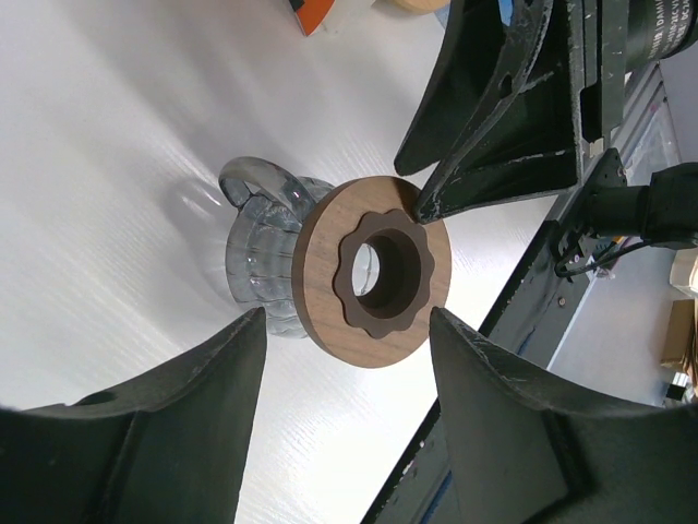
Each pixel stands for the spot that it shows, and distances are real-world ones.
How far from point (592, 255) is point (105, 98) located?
22.31 inches

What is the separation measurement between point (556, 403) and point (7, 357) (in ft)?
0.854

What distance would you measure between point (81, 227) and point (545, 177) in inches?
9.74

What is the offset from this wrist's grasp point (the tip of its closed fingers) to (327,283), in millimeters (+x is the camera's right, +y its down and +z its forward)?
(-10, -9, 55)

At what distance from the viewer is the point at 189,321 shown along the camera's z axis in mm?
271

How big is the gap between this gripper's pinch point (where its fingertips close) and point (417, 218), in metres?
0.098

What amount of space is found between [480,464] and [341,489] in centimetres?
30.2

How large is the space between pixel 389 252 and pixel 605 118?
4.83 inches

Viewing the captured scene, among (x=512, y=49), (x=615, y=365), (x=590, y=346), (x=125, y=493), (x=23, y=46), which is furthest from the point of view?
(x=615, y=365)

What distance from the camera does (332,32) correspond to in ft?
1.027

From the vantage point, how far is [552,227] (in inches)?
20.12

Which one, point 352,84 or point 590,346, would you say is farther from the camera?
point 590,346

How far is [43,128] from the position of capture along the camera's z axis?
0.719 ft

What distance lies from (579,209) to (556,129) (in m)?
0.386

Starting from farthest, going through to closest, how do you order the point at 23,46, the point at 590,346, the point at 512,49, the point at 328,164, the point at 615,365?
the point at 615,365
the point at 590,346
the point at 328,164
the point at 23,46
the point at 512,49

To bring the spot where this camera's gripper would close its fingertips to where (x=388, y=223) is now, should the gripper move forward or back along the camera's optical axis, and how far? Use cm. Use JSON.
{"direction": "forward", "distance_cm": 7.1}

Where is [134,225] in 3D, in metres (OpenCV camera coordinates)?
(-0.128, -0.023, 0.248)

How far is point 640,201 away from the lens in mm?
490

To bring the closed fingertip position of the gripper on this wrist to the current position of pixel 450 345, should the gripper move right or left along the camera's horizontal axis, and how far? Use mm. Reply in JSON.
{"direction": "right", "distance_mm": 29}

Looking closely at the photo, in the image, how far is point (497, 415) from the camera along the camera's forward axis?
0.081 m

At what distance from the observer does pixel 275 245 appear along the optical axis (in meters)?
0.246

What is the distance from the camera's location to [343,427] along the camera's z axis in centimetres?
35.1

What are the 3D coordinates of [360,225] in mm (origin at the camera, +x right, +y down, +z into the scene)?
(4, -20, 211)

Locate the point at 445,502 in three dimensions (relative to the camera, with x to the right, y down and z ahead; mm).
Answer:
(94, 239, 426)

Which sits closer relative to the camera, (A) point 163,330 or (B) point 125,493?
(B) point 125,493

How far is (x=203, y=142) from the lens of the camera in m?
0.268

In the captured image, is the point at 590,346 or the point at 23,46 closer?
the point at 23,46
